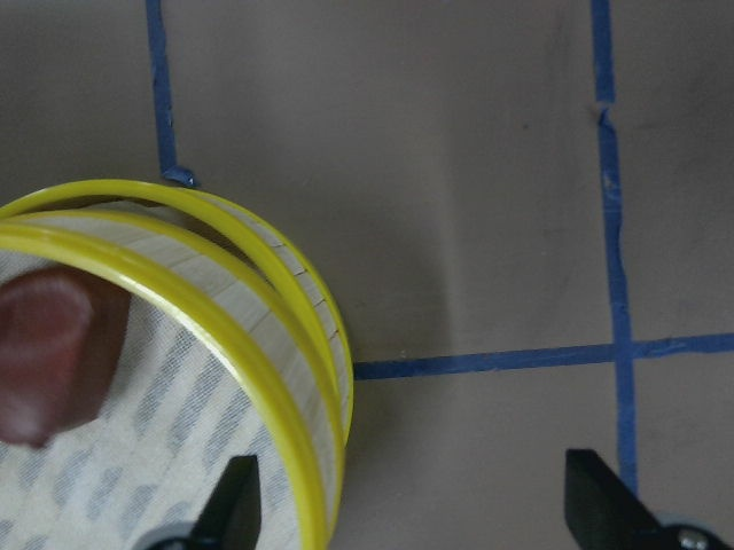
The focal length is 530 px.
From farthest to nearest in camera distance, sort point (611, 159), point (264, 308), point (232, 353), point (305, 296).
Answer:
point (611, 159)
point (305, 296)
point (264, 308)
point (232, 353)

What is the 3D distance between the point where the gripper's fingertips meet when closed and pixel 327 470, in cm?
5.2

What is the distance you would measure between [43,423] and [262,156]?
17.1cm

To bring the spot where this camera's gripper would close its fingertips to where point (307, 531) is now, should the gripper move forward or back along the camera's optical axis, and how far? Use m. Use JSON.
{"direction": "forward", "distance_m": 0.027}

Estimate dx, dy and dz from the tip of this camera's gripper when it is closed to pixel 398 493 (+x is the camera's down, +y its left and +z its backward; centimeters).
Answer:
(6.6, -0.5, -14.3)

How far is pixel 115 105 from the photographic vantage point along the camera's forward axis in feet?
0.993

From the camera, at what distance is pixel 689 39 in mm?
280

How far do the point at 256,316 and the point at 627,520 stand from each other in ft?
0.435

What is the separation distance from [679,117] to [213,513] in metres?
0.292

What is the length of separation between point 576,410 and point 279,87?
24.2 cm

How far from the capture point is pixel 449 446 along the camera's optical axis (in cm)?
29.9

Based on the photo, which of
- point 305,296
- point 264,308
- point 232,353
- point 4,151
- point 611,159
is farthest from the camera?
point 4,151

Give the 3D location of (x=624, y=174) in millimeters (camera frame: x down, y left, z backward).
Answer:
(-54, -137, -285)

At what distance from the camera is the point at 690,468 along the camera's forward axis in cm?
28.7

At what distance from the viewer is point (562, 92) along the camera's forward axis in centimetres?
28.6

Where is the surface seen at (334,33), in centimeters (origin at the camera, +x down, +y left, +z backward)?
(-13.2, 1.9, -29.2)

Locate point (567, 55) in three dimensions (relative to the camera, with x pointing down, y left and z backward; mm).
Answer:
(-117, -106, -284)

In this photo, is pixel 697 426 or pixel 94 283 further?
pixel 697 426

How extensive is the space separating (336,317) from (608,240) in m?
0.152

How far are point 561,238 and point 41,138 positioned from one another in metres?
0.300

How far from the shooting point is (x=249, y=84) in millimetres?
297

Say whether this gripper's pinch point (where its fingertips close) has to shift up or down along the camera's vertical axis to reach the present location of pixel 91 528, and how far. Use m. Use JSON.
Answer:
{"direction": "down", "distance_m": 0.051}

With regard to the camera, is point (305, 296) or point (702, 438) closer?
point (305, 296)

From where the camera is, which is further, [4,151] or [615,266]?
[4,151]

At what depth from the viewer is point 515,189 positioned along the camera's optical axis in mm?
290

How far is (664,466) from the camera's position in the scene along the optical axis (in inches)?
11.36

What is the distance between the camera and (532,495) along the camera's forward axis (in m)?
0.297
